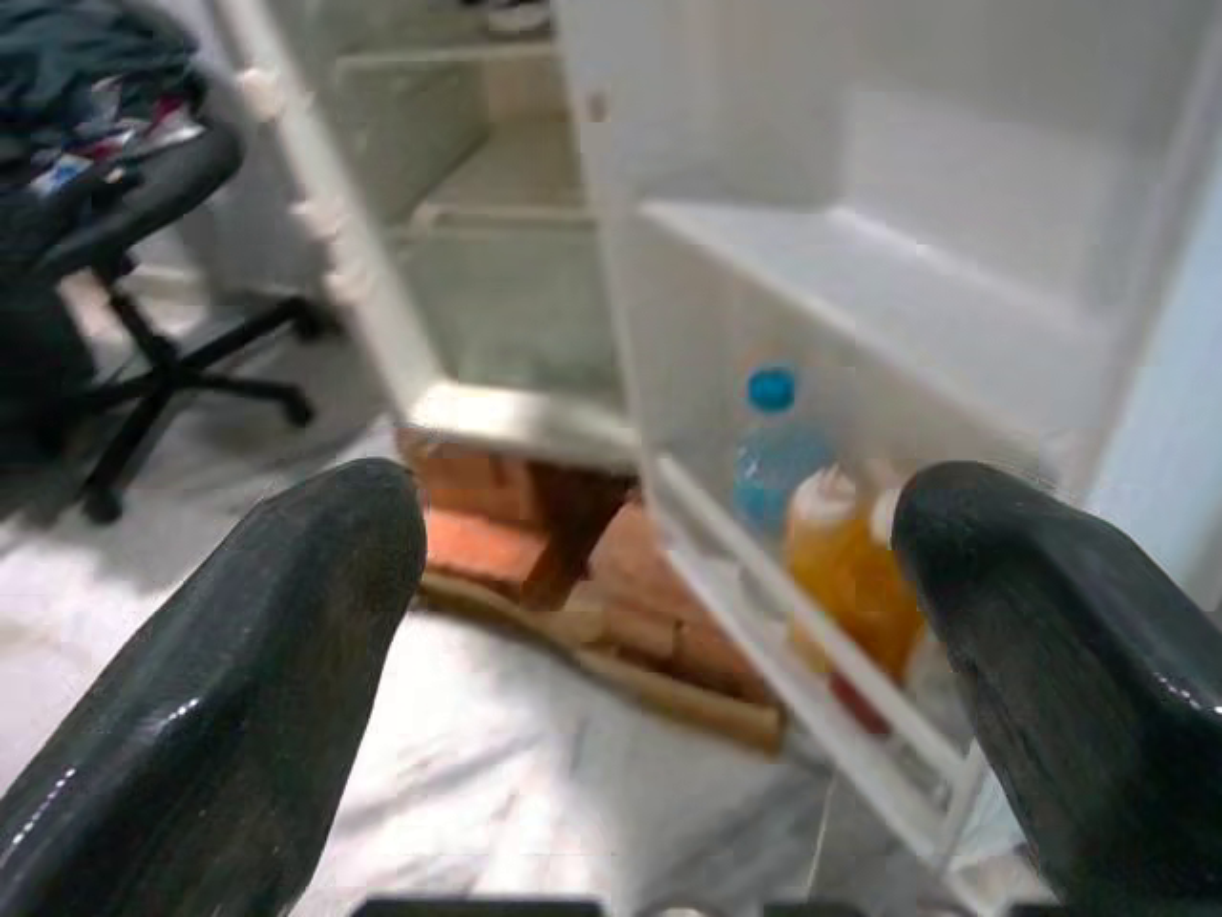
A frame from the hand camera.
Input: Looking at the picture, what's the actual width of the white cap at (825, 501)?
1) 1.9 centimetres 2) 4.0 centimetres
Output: 2
